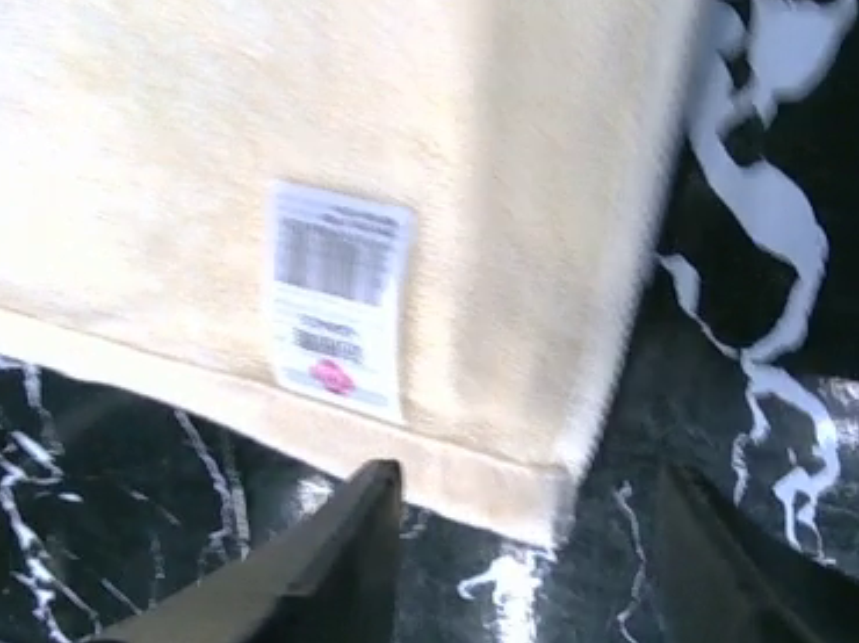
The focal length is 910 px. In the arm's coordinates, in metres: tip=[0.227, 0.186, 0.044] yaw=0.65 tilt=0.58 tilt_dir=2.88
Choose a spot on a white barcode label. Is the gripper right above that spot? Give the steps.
White barcode label: at (340, 249)
Where the gripper would land: (599, 390)
Error right in the picture ≈ -0.049 m
Error up in the picture ≈ 0.027 m
Picture right, in the arm's axes = (cos(yaw), sin(yaw)) = (cos(0.65), sin(0.65)) = (0.796, 0.605)
Picture up, in the arm's axes = (-sin(yaw), cos(yaw)) = (-0.605, 0.796)
Move = error right × picture right + error up × picture up = -0.049 × (0.796, 0.605) + 0.027 × (-0.605, 0.796) = (-0.055, -0.008) m
Goal = tip + move = (0.227, 0.186) + (-0.055, -0.008) = (0.172, 0.178) m
Length of the move = √((-0.055)² + (-0.008)²) = 0.056 m
Lined up (within 0.02 m)? 0.056 ≥ 0.02, so no
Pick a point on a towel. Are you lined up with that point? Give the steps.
Towel: at (258, 112)
Where the gripper would land: (599, 390)
Error right in the picture ≈ -0.063 m
Error up in the picture ≈ 0.053 m
Picture right, in the arm's axes = (cos(yaw), sin(yaw)) = (cos(0.65), sin(0.65)) = (0.796, 0.605)
Picture up, in the arm's axes = (-sin(yaw), cos(yaw)) = (-0.605, 0.796)
Move = error right × picture right + error up × picture up = -0.063 × (0.796, 0.605) + 0.053 × (-0.605, 0.796) = (-0.082, 0.004) m
Goal = tip + move = (0.227, 0.186) + (-0.082, 0.004) = (0.145, 0.190) m
Length of the move = √((-0.082)² + 0.004²) = 0.082 m
Lined up (within 0.02 m)? 0.082 ≥ 0.02, so no
